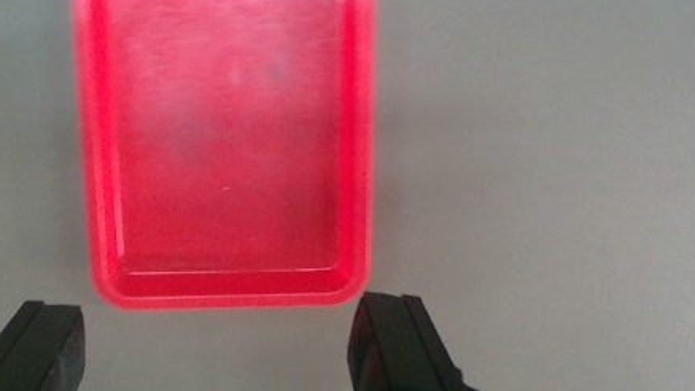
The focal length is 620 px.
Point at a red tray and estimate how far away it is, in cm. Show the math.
Position in the image: (223, 64)
Edges: (84, 132), (370, 126)
Size in pixels = sqrt((370 - 84)^2 + (132 - 126)^2) = 286 px
True size: about 26.1 cm
Depth = focal length * true size / size in pixels = 620 * 26.1 / 286 = 56.6 cm
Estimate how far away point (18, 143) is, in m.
0.590
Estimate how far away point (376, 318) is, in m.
0.224
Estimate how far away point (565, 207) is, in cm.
61.1
